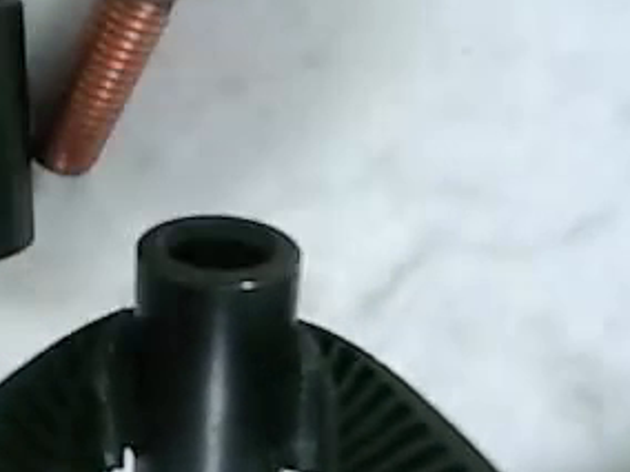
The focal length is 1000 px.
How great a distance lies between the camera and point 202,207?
0.475ft

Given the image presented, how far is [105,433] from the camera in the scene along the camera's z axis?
0.117 m

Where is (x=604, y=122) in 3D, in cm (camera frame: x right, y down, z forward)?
(4.1, -1.6, 14.7)

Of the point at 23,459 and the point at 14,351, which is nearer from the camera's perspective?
the point at 23,459

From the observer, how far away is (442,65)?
0.461 feet

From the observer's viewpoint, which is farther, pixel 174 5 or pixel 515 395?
pixel 515 395

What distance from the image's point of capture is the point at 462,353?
0.521ft

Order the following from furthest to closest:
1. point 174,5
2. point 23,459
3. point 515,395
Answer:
point 515,395, point 174,5, point 23,459

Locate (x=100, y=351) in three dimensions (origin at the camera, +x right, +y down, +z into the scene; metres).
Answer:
(-0.026, 0.014, 0.119)

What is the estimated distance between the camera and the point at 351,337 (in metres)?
0.155

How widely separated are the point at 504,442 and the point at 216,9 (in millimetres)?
84

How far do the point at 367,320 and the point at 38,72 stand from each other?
6.1 centimetres

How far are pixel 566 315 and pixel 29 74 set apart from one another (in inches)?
3.47

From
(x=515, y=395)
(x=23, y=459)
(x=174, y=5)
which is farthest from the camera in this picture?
(x=515, y=395)

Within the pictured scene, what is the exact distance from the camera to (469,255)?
0.152m

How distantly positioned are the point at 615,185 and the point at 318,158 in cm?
4.4

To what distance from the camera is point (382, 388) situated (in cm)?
11.5

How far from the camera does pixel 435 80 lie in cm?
14.1

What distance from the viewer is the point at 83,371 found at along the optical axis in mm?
116

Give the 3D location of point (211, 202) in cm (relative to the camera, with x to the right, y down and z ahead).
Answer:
(-1.5, -0.5, 14.5)

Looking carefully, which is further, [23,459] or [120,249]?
[120,249]

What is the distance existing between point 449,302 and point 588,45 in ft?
0.140
